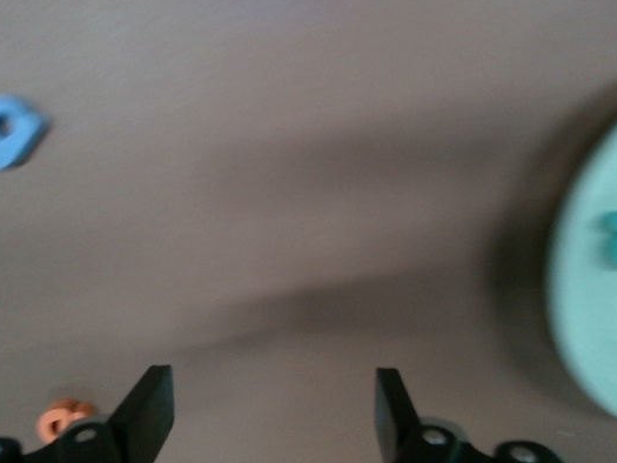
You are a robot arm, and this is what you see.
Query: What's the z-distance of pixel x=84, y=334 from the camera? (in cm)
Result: About 23.2 centimeters.
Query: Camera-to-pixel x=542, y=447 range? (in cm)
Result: Pixel x=542, y=447 sits about 10.6 centimeters away.
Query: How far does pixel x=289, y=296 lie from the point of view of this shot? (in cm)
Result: It's 23.0 centimeters away.
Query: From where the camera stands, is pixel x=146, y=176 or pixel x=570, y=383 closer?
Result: Pixel x=146, y=176 is closer.
